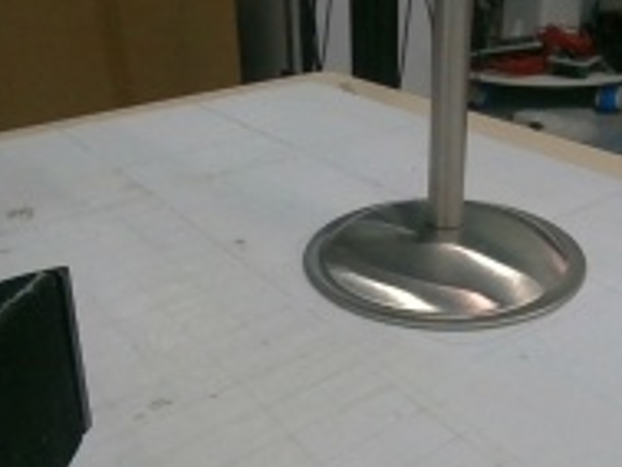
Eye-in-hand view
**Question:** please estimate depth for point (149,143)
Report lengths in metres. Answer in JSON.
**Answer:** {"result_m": 0.590}

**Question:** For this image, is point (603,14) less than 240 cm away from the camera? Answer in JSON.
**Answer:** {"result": false}

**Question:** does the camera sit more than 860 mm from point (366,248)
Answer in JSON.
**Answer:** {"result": false}

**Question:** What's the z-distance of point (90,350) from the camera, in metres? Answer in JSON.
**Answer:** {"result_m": 0.318}

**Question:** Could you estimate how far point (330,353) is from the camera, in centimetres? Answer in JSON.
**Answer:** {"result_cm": 30.2}

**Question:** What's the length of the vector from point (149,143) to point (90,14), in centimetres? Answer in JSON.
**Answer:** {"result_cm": 148.6}

